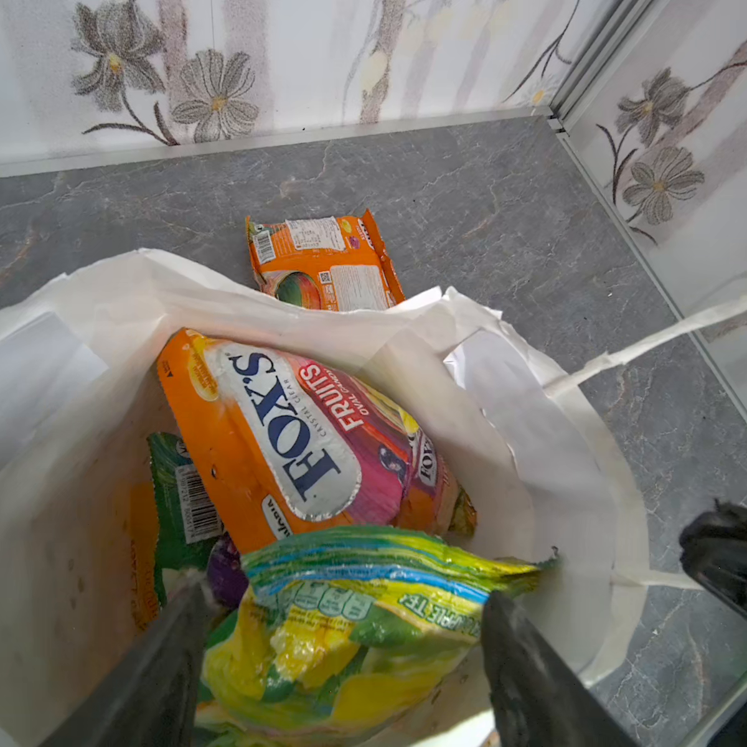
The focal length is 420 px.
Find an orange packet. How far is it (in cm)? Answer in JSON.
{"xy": [320, 263], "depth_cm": 43.2}
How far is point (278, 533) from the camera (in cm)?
16.5
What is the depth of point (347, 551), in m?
0.133
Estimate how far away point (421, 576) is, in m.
0.135
